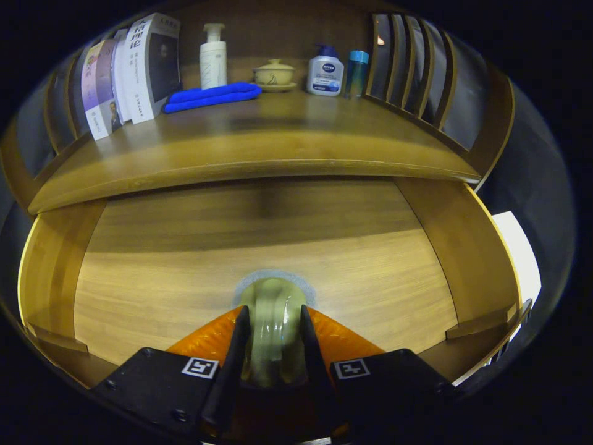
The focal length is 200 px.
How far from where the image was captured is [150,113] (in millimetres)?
174

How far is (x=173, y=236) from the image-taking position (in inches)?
7.91

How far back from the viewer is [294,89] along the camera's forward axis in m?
0.304

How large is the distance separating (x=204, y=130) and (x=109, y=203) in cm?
24.2

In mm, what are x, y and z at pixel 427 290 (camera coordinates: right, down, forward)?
(152, 86, 184)

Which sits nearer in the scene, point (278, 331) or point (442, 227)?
point (278, 331)

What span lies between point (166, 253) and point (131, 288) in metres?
0.064

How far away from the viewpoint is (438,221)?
0.214 m

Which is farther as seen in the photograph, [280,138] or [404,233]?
[404,233]

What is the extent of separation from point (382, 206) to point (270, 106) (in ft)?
0.686

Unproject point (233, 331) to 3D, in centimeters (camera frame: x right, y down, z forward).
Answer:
(-3.5, 7.1, 9.5)

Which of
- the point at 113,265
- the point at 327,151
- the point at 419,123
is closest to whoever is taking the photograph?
the point at 327,151

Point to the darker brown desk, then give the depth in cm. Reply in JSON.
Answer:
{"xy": [263, 148], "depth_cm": 12.7}

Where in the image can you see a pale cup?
(273, 309)

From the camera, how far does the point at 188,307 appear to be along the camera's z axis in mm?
151

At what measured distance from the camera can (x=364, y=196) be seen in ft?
0.899

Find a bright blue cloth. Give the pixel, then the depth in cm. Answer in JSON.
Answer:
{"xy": [211, 96], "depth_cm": 19.9}

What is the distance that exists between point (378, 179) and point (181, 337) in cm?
35.7

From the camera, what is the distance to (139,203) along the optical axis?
0.750 feet

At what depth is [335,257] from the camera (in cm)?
20.6

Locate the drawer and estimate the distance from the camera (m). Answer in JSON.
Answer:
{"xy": [189, 272], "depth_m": 0.176}
